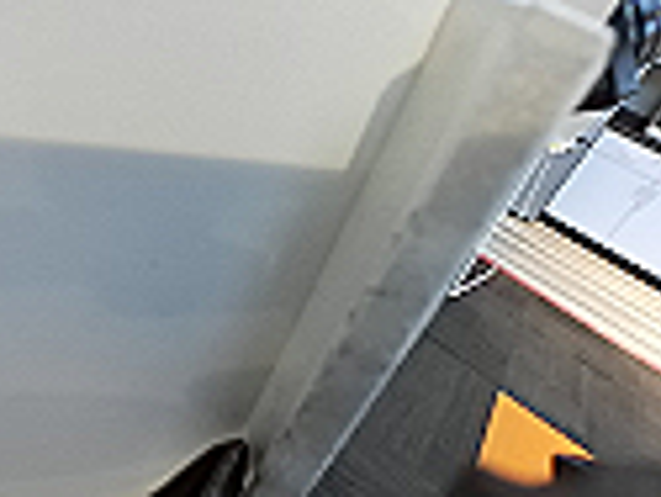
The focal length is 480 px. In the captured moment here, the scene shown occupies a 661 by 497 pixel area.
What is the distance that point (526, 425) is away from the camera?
64.96 inches

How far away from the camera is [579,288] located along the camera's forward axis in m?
2.646

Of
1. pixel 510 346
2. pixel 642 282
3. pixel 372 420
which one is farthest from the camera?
pixel 642 282

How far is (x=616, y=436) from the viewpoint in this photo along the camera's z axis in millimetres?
1801

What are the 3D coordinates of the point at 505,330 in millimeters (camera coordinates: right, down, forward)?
(776, 366, 2135)

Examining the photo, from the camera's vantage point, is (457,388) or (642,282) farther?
(642,282)

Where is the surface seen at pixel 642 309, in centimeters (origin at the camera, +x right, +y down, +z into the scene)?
(170.8, 33.5, 265.0)

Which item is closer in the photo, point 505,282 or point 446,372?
point 446,372

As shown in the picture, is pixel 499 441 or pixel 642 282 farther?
pixel 642 282

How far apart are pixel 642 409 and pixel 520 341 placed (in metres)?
0.551

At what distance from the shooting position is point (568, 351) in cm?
218.7

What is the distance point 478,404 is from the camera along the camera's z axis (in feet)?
5.462

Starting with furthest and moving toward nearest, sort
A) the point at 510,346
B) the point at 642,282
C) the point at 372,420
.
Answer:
the point at 642,282 → the point at 510,346 → the point at 372,420

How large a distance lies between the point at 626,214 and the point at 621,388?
3.669 ft

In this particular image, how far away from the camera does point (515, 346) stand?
80.92 inches

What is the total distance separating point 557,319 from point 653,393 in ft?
1.621

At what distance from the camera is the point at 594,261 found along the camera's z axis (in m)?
2.890

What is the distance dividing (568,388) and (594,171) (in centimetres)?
141.6

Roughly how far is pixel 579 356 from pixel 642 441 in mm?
429

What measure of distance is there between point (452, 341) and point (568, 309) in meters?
0.991

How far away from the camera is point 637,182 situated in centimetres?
268.0

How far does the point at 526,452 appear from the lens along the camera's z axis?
1.548 metres

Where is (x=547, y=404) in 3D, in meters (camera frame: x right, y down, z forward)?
(0.817, 0.590, 1.804)
